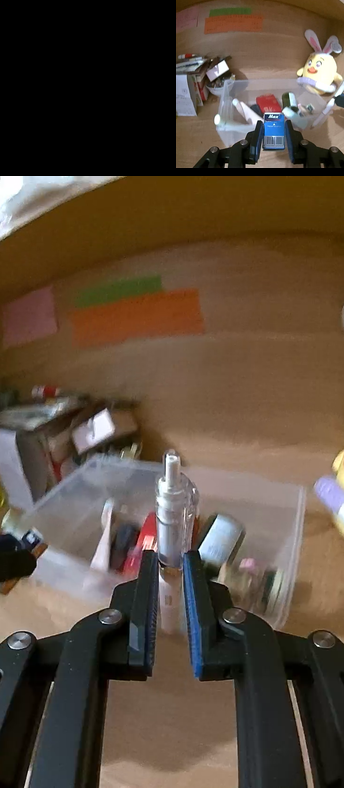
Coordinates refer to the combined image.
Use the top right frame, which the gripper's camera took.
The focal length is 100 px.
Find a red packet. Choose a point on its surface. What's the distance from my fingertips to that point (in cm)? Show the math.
Where the fingertips would meet: at (274, 124), depth ≈ 13.1 cm
Red packet: at (268, 102), depth ≈ 28.1 cm
Ahead = object depth - fingertip depth = 28.1 - 13.1 = 15.0 cm
Right of the fingertips ≈ -1.5 cm
Down from the fingertips ≈ -2.2 cm
Distance = √(ahead² + right² + down²) = √(15.0² + (-1.5)² + (-2.2)²) = 15.2 cm
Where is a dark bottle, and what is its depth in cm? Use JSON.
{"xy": [289, 99], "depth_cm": 27.8}
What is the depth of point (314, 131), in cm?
25.5
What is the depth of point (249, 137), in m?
0.089
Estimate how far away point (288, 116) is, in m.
0.243
